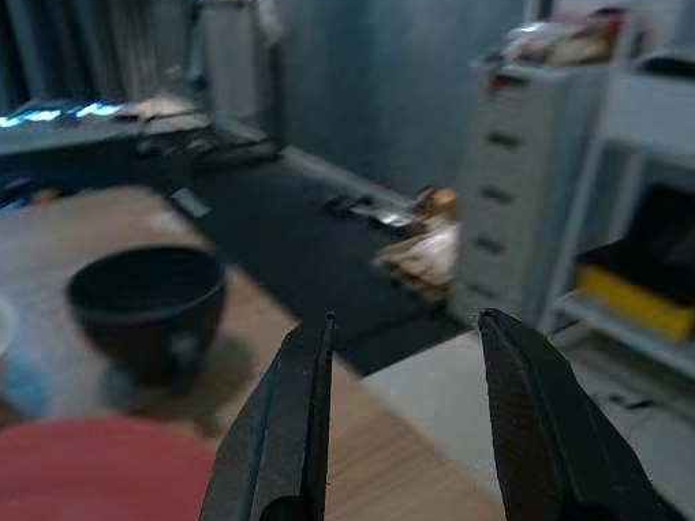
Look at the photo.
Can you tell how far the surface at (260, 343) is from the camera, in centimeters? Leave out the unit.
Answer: 47.5
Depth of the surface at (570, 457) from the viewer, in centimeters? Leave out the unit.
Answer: 6.8
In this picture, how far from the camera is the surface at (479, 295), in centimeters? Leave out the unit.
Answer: 141.9
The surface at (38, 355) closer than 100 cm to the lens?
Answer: yes
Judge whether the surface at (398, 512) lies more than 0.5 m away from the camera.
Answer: no
